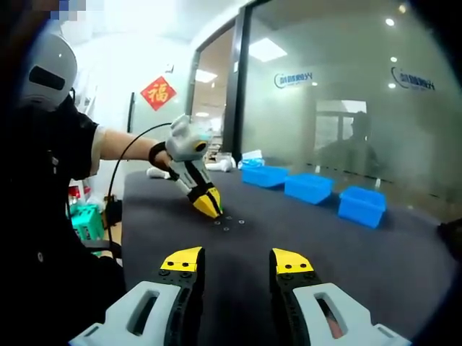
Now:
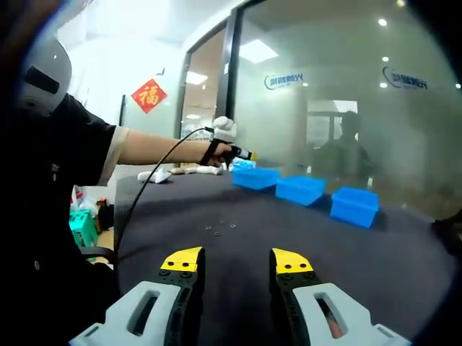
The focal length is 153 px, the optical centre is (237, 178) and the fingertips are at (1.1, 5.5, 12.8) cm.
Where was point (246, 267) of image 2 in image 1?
[249, 265]
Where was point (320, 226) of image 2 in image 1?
[327, 225]
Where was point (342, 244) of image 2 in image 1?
[348, 243]
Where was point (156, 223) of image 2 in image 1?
[163, 218]
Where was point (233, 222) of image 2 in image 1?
[242, 218]
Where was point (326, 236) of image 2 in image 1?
[333, 235]
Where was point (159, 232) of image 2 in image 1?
[167, 228]
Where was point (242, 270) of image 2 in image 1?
[244, 269]
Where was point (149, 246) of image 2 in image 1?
[155, 243]
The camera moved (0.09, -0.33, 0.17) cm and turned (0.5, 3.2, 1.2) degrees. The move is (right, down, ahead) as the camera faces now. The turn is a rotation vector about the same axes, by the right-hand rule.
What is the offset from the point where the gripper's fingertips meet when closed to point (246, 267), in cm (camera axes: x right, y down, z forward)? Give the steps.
In image 1: (249, 265)
Lens distortion: too large to triangulate
Estimated depth ≈ 16.3 cm
Right of the camera ≈ 1.0 cm
Down from the camera ≈ 10.8 cm
From the fingertips = (right, down, depth) - fingertips = (1.0, 10.8, 16.3) - (1.1, 5.5, 12.8) = (-0.1, 5.3, 3.5) cm
If I closed now, would that point be between the fingertips? no
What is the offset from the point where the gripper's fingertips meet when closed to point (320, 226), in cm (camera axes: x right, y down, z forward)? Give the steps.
In image 1: (327, 225)
Lens distortion: too large to triangulate
Estimated depth ≈ 26.2 cm
Right of the camera ≈ 16.5 cm
Down from the camera ≈ 9.7 cm
From the fingertips = (right, down, depth) - fingertips = (16.5, 9.7, 26.2) - (1.1, 5.5, 12.8) = (15.4, 4.2, 13.4) cm
If I closed now, would that point be between the fingertips? no
